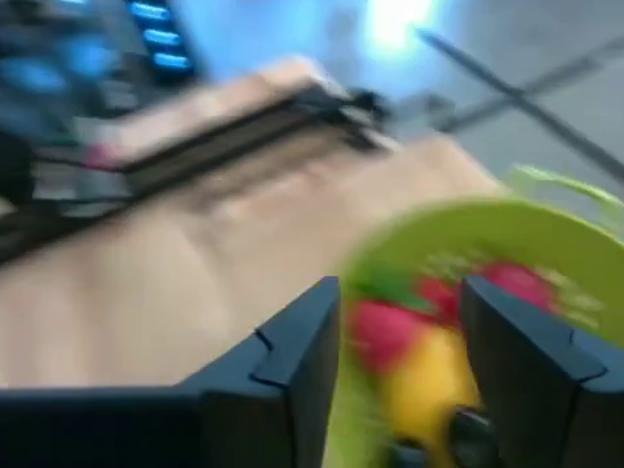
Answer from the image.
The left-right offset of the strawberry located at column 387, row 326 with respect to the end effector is 0.3 cm to the left.
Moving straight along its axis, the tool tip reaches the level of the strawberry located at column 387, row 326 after 6.3 cm.
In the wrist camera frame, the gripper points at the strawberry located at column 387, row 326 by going down.
